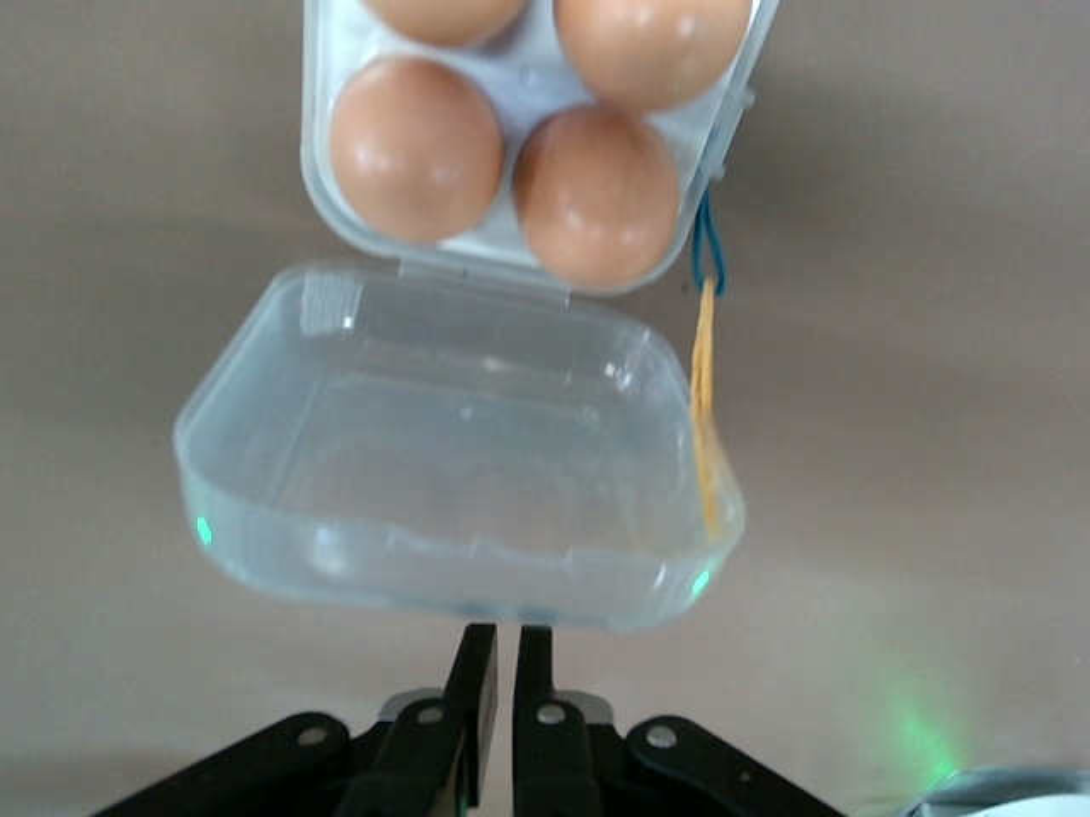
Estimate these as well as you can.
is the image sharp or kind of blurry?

a bit soft and blurry

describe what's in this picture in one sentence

an open clear plastic container holding brown eggs sits on a plain brownish-grey surface, with a black gripper at the bottom edge and a blue loop and thin yellowish strands beside the container.

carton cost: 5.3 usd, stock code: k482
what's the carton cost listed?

5.3 usd

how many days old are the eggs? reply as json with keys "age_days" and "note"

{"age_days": null, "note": "can't tell the age from a photo"}

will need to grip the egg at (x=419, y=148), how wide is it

4.1 centimetres

